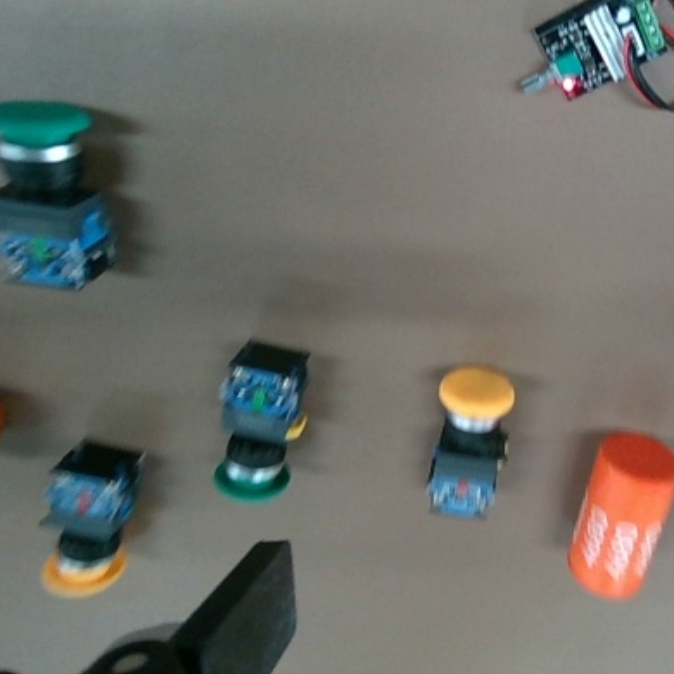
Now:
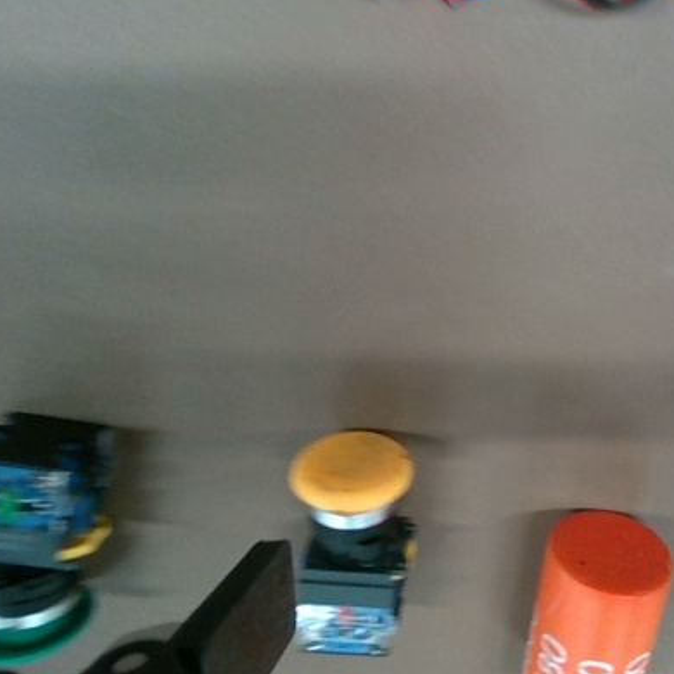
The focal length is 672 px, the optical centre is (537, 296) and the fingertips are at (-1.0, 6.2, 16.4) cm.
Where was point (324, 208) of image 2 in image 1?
[472, 220]
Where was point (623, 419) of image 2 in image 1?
[654, 371]
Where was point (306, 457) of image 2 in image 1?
[449, 378]
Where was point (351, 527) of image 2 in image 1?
[472, 430]
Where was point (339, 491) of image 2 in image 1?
[471, 402]
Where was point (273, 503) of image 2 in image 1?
[413, 414]
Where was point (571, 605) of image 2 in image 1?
[614, 487]
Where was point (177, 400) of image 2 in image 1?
[357, 339]
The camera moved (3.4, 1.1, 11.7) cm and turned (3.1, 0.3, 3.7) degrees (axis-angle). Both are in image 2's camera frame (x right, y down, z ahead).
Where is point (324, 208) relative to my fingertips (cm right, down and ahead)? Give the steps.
In image 1: (472, 220)
Lens distortion: small
Without the rotation = (472, 220) rotated by (-3.1, -0.3, -3.7) degrees = (465, 261)
Shift in x = 465 - 324 = 141 px
Pixels from centre = 465 - 537 = -72 px
Depth = (focal length * move right - pixels from centre * move ahead) / shift = (672 * 3.4 - (-72) * 11.7) / 141 = (2284.8 - (-842.4)) / 141 = 3127.2 / 141 = 22.2 cm
Right of the camera = (x - centre x) * depth / focal length = (324 - 537) * 22.2 / 672 = -7.0 cm
Down from the camera = (y - centre y) * depth / focal length = (208 - 296) * 22.2 / 672 = -2.9 cm
Offset = (right, down, depth) - fingertips = (-7.0, -2.9, 22.2) - (-1.0, 6.2, 16.4) = (-6.0, -9.1, 5.8) cm
Between the fingers? no
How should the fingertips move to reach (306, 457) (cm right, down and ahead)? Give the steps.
In image 1: (449, 378)
Lens distortion: small
Without the rotation = (449, 378) rotated by (-3.1, -0.3, -3.7) degrees = (451, 421)
Shift in x = 451 - 306 = 145 px
Pixels from centre = 451 - 537 = -86 px
Depth = (focal length * move right - pixels from centre * move ahead) / shift = (672 * 3.4 - (-86) * 11.7) / 145 = (2284.8 - (-1006.2)) / 145 = 3291 / 145 = 22.7 cm
Right of the camera = (x - centre x) * depth / focal length = (306 - 537) * 22.7 / 672 = -7.8 cm
Down from the camera = (y - centre y) * depth / focal length = (457 - 296) * 22.7 / 672 = 5.4 cm
Offset = (right, down, depth) - fingertips = (-7.8, 5.4, 22.7) - (-1.0, 6.2, 16.4) = (-6.8, -0.8, 6.3) cm
Between the fingers? no
